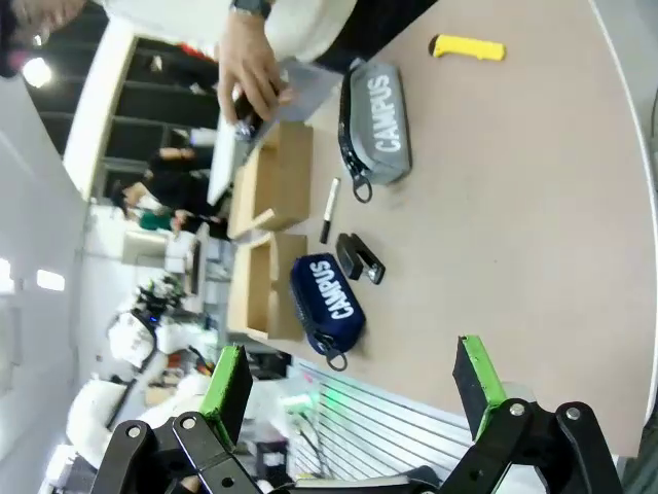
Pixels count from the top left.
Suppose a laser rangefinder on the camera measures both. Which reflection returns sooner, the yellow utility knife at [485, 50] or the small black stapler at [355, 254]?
the yellow utility knife

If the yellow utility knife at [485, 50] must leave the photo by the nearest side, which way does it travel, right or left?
right

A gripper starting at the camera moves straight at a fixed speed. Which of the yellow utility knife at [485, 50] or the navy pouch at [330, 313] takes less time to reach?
the yellow utility knife

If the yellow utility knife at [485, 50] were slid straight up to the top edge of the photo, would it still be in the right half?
yes

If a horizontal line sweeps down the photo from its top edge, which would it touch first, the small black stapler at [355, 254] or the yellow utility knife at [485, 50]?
the yellow utility knife

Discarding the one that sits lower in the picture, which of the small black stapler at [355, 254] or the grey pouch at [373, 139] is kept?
the grey pouch

